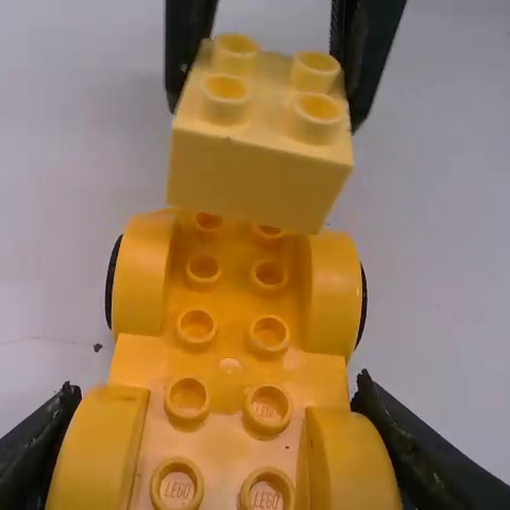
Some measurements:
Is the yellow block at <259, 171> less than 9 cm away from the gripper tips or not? yes
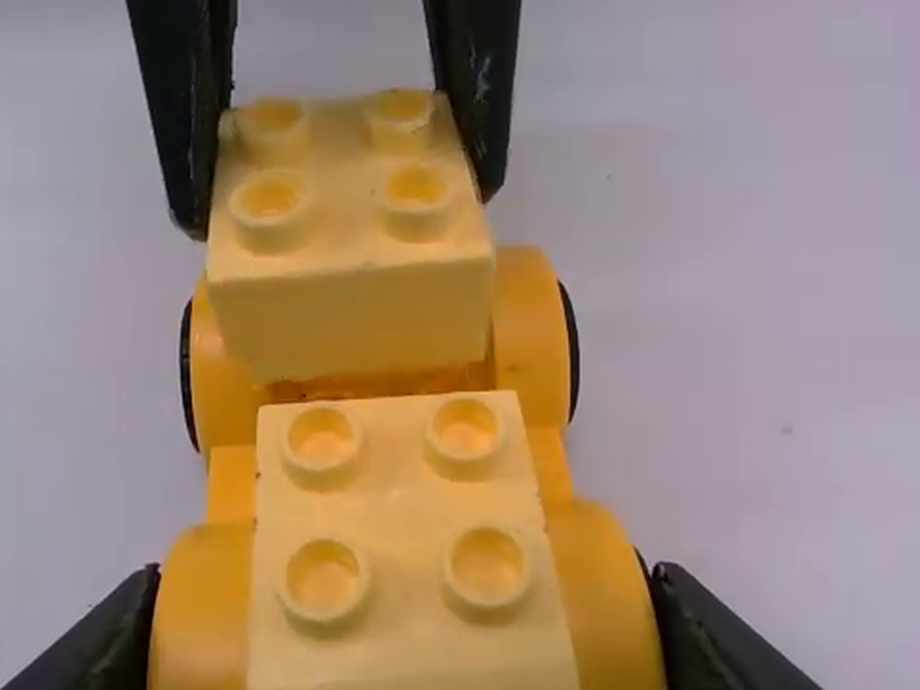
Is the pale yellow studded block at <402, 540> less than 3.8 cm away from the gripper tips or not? yes
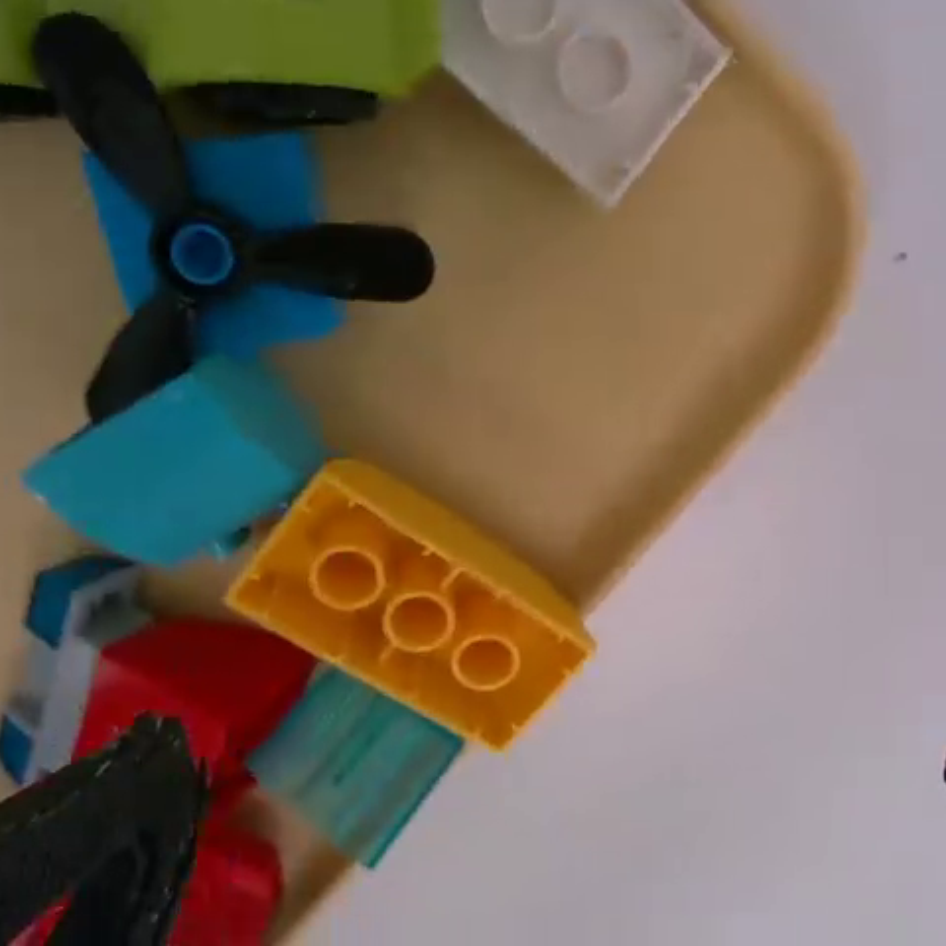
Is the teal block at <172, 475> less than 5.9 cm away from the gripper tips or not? no
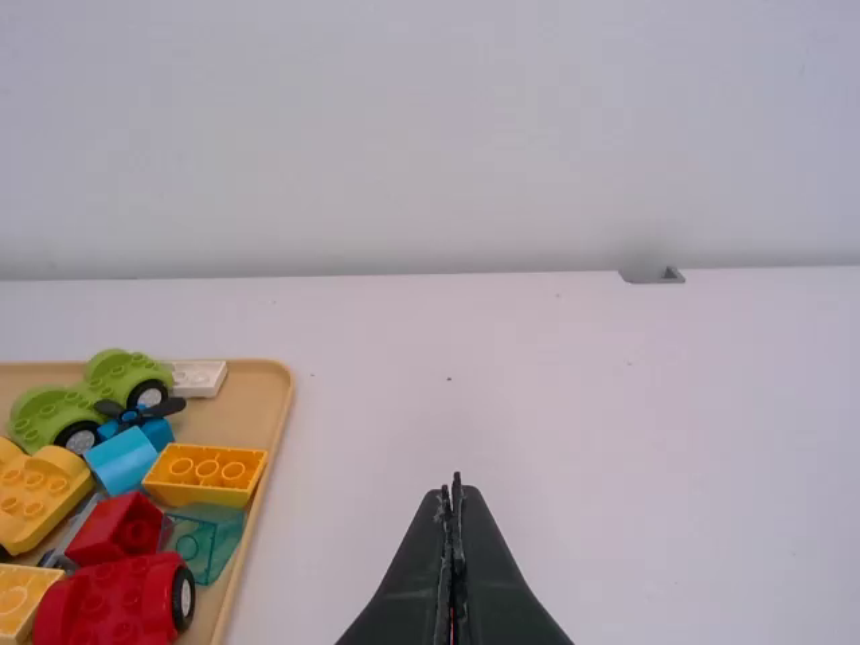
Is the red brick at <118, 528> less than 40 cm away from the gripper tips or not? yes
